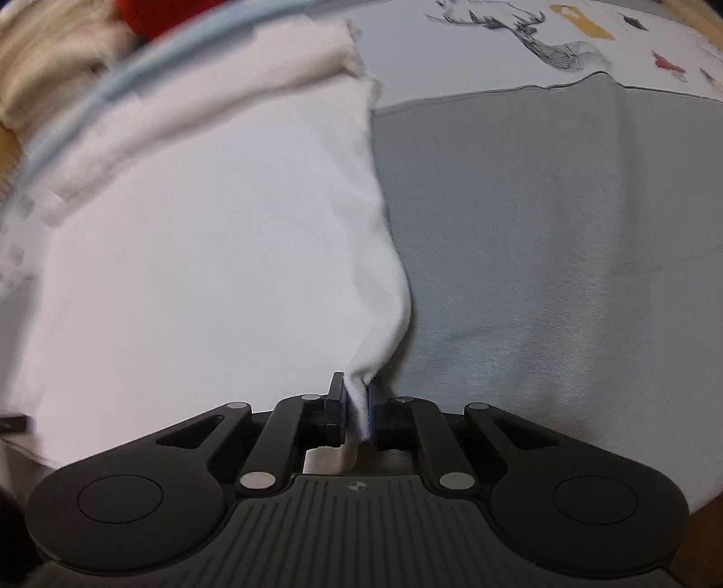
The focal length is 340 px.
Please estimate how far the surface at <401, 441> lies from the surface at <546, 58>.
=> 39.1 cm
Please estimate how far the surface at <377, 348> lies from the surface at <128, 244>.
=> 24.8 cm
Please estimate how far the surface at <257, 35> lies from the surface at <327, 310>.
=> 49.6 cm
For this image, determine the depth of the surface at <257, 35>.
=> 39.1 cm
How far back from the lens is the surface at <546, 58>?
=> 24.8 cm
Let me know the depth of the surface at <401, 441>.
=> 9.1 cm
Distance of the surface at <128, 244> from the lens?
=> 25.2 cm
